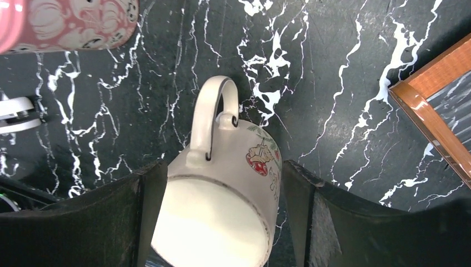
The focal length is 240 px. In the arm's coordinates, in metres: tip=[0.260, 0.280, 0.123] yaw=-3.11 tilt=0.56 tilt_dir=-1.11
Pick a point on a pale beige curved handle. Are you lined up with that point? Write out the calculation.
Pale beige curved handle: at (220, 85)
Where the gripper would land: (253, 116)
Error right in the image ≈ -0.014 m
Error up in the image ≈ 0.041 m
Image right, in the arm's axes = (cos(yaw), sin(yaw)) = (cos(-3.11), sin(-3.11)) = (-1.000, -0.032)
Image up, in the arm's axes = (-sin(yaw), cos(yaw)) = (0.032, -1.000)
Move = error right × image right + error up × image up = -0.014 × (-1.000, -0.032) + 0.041 × (0.032, -1.000) = (0.015, -0.041) m
New position = tip + move = (0.260, 0.280) + (0.015, -0.041) = (0.275, 0.239) m
Length of the move = √(0.015² + (-0.041)²) = 0.044 m
Lined up (within 0.02 m)? 0.044 ≥ 0.02, so no
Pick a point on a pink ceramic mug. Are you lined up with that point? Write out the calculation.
Pink ceramic mug: at (44, 25)
Where the gripper would land: (253, 116)
Error right in the image ≈ -0.120 m
Error up in the image ≈ 0.083 m
Image right, in the arm's axes = (cos(yaw), sin(yaw)) = (cos(-3.11), sin(-3.11)) = (-1.000, -0.032)
Image up, in the arm's axes = (-sin(yaw), cos(yaw)) = (0.032, -1.000)
Move = error right × image right + error up × image up = -0.120 × (-1.000, -0.032) + 0.083 × (0.032, -1.000) = (0.123, -0.079) m
New position = tip + move = (0.260, 0.280) + (0.123, -0.079) = (0.383, 0.201) m
Length of the move = √(0.123² + (-0.079)²) = 0.146 m
Lined up (within 0.02 m)? 0.146 ≥ 0.02, so no
